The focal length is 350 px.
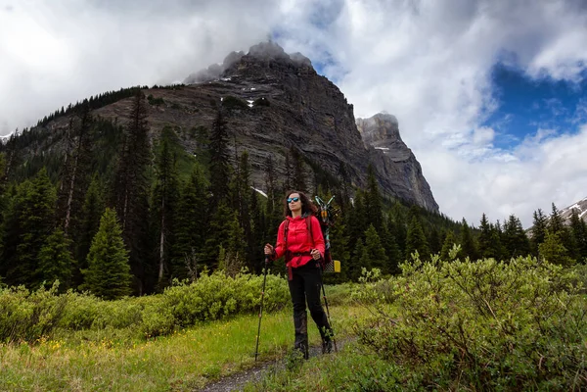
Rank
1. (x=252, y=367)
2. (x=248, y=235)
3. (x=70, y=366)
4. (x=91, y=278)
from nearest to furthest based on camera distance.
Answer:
(x=70, y=366)
(x=252, y=367)
(x=91, y=278)
(x=248, y=235)

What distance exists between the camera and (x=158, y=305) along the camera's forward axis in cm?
1055

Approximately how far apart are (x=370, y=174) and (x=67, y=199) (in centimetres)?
4440

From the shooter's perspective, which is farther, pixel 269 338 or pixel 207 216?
pixel 207 216

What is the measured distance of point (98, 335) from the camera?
8820mm

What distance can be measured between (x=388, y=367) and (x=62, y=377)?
172 inches

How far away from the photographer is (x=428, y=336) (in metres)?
3.27

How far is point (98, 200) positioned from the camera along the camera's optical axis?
138 feet

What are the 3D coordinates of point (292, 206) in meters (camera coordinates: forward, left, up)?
(6.19, 0.03, -0.18)

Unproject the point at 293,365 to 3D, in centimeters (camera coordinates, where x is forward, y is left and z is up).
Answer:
(494, -1, -235)

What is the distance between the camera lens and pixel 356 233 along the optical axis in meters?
55.9

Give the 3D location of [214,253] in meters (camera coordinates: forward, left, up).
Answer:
(35.56, 7.91, -5.75)

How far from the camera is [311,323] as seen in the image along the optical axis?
9727 mm

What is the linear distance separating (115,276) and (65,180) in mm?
11183

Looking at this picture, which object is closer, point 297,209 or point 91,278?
point 297,209

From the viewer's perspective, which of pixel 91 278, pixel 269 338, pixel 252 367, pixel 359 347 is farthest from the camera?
pixel 91 278

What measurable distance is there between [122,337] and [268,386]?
6405 mm

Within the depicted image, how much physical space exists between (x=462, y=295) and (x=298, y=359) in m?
2.63

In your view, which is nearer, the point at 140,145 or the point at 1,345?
the point at 1,345

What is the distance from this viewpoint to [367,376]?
3.45m

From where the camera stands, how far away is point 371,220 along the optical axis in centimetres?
5772

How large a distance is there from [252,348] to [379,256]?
43.0m

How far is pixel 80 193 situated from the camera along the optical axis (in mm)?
31750
